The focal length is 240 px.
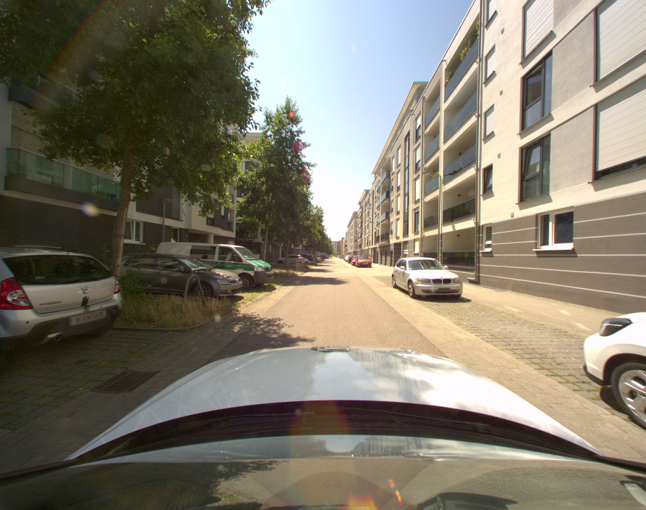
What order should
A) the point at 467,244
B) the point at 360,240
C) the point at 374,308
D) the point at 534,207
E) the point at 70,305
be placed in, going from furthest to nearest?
the point at 360,240 > the point at 467,244 > the point at 534,207 > the point at 374,308 > the point at 70,305

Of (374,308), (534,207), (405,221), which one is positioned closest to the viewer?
(374,308)

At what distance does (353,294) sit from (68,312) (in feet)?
25.0

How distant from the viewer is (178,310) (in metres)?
5.73

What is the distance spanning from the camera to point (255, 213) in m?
17.8

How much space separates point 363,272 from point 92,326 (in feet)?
60.6

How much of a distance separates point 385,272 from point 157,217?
16.8m

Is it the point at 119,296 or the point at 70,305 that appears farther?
the point at 119,296

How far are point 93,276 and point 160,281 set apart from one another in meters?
3.98

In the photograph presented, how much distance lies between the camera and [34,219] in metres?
8.79

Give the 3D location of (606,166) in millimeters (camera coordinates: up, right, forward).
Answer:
(2406, 7815, 6765)

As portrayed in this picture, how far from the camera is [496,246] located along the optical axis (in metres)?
11.2

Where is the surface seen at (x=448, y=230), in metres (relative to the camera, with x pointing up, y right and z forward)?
(1.47, 7.97, 15.96)

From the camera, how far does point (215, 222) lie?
20388mm

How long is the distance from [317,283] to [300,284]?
1058 millimetres

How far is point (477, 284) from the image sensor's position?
12379 mm

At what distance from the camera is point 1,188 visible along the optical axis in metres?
7.59

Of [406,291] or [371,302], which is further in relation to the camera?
[406,291]

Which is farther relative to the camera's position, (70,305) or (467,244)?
(467,244)

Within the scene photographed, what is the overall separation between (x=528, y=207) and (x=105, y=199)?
687 inches

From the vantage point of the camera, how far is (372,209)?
49.0m

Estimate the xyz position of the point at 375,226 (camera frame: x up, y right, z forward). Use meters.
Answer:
(5.06, 8.96, 45.49)

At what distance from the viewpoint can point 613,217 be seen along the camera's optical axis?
21.2 ft
